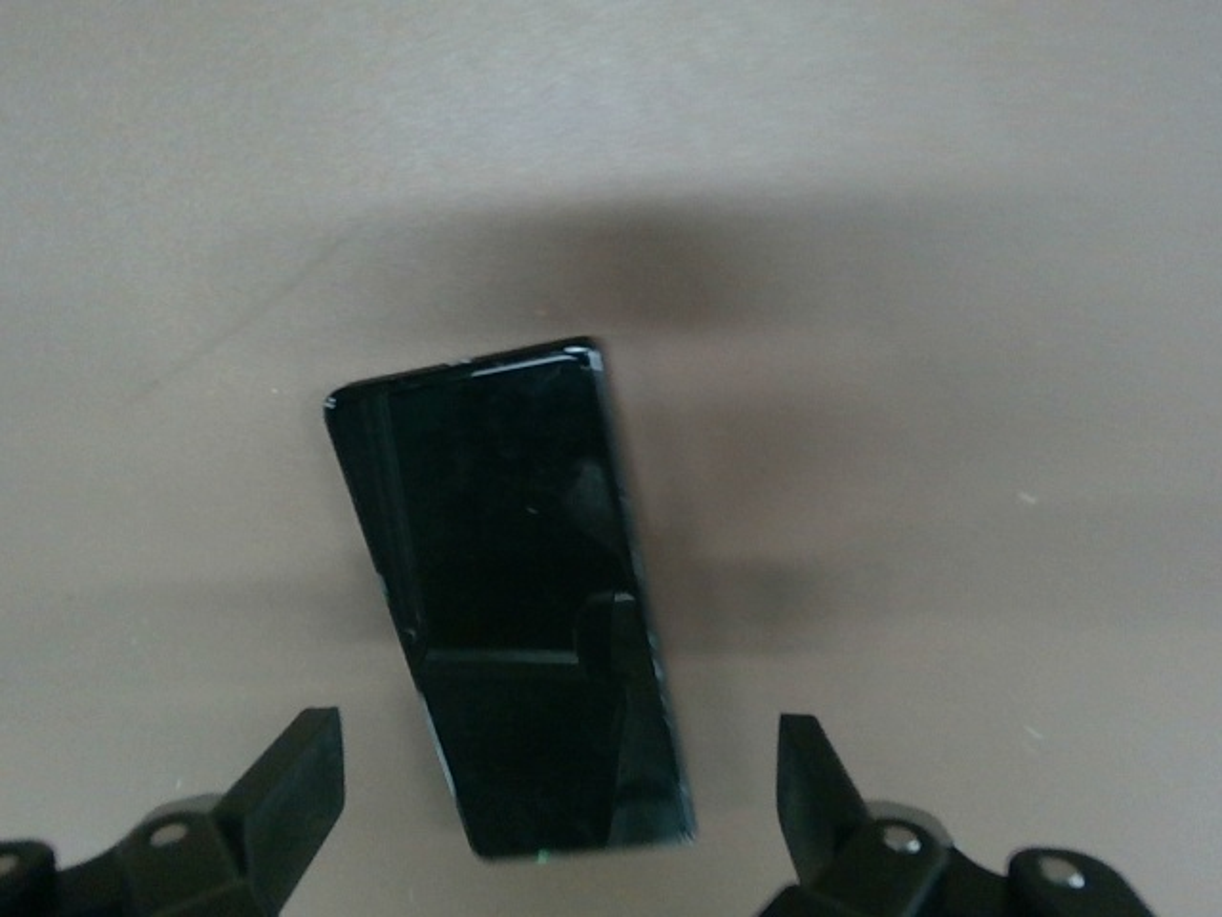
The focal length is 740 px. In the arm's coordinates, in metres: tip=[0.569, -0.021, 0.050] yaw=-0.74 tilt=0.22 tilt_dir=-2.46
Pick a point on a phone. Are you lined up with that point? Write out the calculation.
Phone: at (506, 595)
Going straight down, the gripper lands at: (580, 625)
Offset right in the image ≈ -0.020 m
Offset up in the image ≈ 0.009 m
Image right, in the arm's axes = (cos(yaw), sin(yaw)) = (cos(-0.74), sin(-0.74)) = (0.738, -0.674)
Image up, in the arm's axes = (-sin(yaw), cos(yaw)) = (0.674, 0.738)
Move = offset right × image right + offset up × image up = -0.020 × (0.738, -0.674) + 0.009 × (0.674, 0.738) = (-0.009, 0.020) m
New position = tip + move = (0.569, -0.021) + (-0.009, 0.020) = (0.560, -0.001) m
Length of the move = √((-0.009)² + 0.020²) = 0.022 m
Lined up (within 0.02 m)? 0.022 ≥ 0.02, so no
